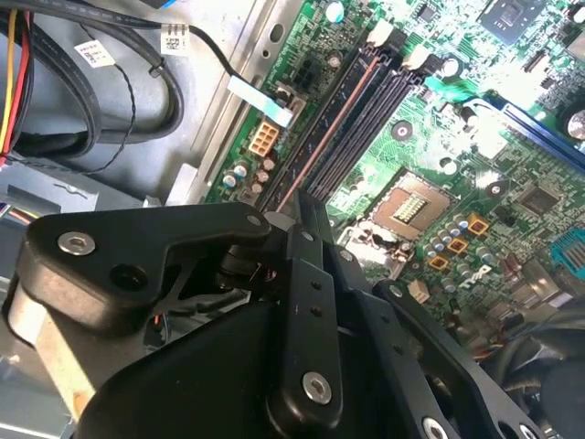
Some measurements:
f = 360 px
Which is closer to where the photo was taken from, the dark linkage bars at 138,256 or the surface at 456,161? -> the dark linkage bars at 138,256
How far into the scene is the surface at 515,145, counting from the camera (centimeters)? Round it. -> 21 cm
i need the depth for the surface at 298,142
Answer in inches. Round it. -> 8 in
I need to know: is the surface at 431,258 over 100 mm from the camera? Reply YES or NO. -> YES
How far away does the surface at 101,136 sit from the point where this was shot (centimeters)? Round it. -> 21 cm
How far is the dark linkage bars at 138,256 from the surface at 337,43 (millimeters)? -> 151 mm
